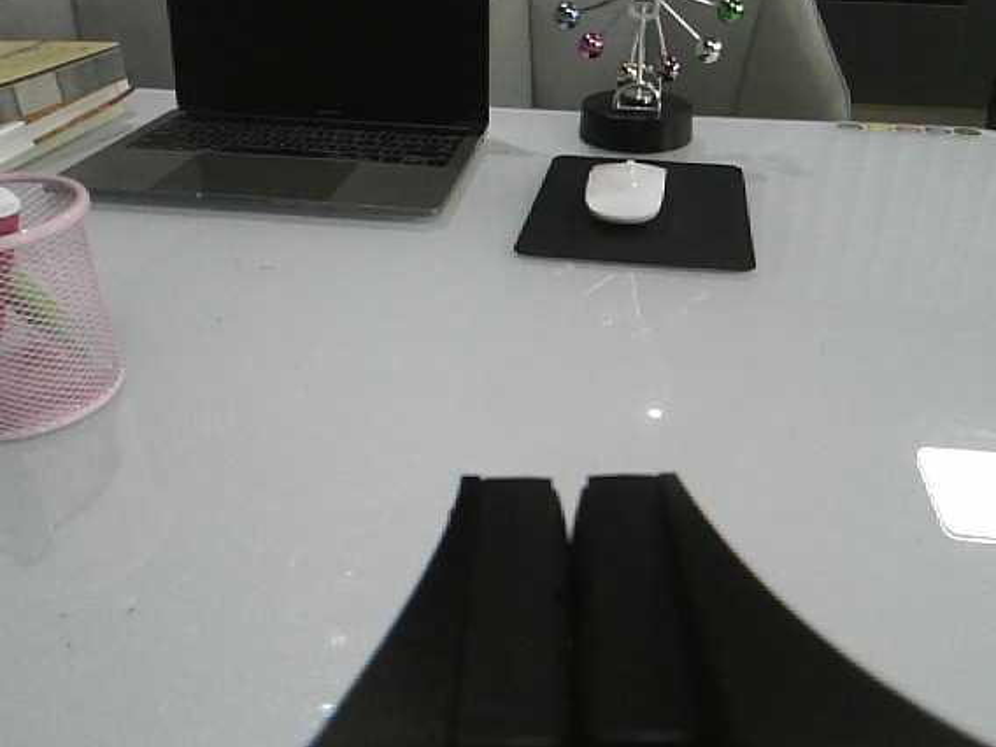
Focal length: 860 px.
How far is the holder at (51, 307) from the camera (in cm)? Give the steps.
Actual size ≈ 12.1 cm
Opposite edges: (62, 176), (62, 426)
Size in the image = 426 - 176 = 250 px
Distance from the camera = focal length * actual size / size in the image = 860 * 12.1 / 250 = 41.6 cm
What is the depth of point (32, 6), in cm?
110.8
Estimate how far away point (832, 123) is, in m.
0.86
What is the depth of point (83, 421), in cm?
41.5
